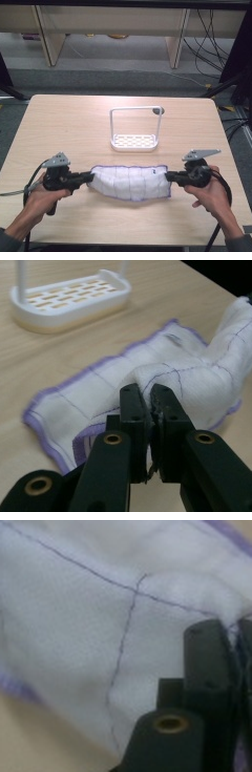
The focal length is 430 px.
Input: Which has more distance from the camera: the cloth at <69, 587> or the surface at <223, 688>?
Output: The cloth at <69, 587>.
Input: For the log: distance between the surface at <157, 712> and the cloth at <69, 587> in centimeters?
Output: 8.6 centimetres.
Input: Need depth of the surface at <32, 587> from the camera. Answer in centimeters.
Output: 16.5 centimetres.
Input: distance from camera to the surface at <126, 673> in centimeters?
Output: 14.2 centimetres.
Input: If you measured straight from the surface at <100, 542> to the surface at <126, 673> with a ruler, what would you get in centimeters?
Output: 12.6 centimetres.
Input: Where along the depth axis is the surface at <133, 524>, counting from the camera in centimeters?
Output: 24.5 centimetres.
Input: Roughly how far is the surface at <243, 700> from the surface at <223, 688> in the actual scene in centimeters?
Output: 1.2 centimetres.
